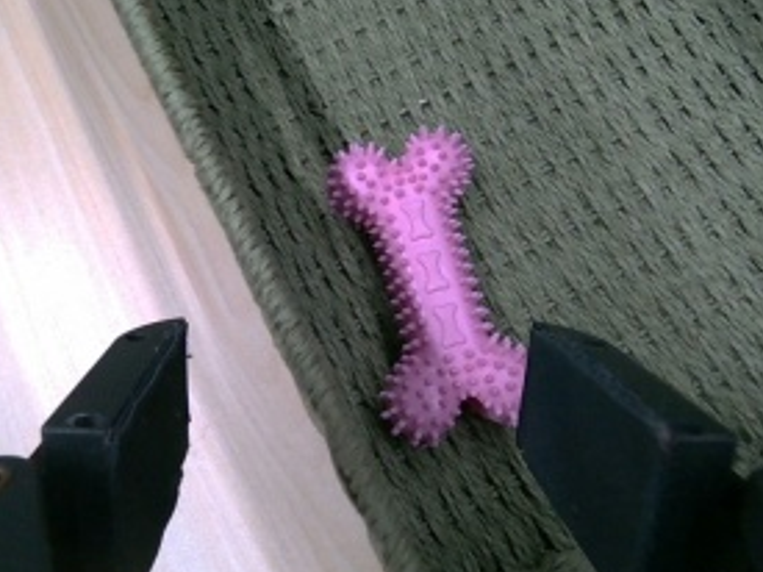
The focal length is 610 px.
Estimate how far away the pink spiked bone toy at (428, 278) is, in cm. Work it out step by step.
True size ≈ 9.5 cm
Opposite edges: (400, 160), (460, 408)
Size in the image = √((460 − 400)² + (408 − 160)²) = 255 px
Distance = focal length × true size / size in the image = 610 × 9.5 / 255 = 22.7 cm
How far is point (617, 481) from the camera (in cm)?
7.5
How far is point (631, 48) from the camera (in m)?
0.26
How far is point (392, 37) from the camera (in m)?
0.27
